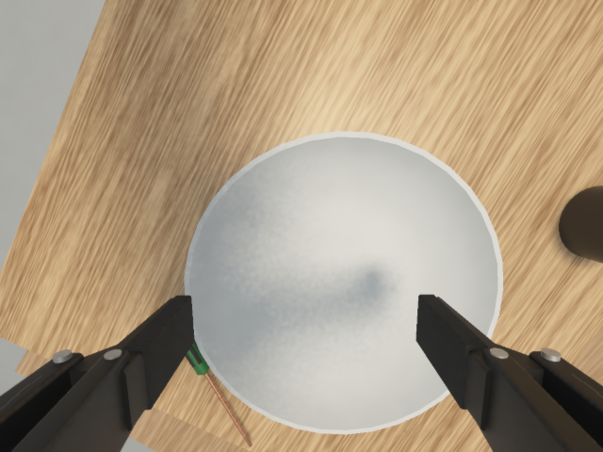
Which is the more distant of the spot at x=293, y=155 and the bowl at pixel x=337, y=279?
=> the bowl at pixel x=337, y=279
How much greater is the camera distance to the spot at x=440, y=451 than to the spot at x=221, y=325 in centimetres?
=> 4.6 cm
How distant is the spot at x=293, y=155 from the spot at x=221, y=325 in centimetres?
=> 11.6 cm
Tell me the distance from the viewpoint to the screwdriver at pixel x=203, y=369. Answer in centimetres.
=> 22.3 cm
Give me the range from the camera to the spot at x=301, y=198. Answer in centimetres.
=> 20.3 cm
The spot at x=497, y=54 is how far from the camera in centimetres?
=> 19.6 cm
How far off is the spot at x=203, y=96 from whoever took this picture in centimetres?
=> 20.1 cm
